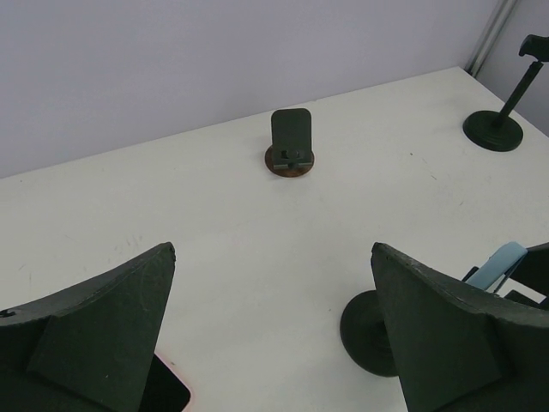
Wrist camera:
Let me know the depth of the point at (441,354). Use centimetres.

Roughly 8.8 cm from the viewpoint.

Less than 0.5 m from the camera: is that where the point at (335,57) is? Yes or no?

no

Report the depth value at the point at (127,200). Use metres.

That's 0.585 m.

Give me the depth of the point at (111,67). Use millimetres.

That's 545 mm.

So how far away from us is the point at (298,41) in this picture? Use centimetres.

The point at (298,41) sits about 63.4 cm away.

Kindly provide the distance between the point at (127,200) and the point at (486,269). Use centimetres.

Close to 54.2 cm.

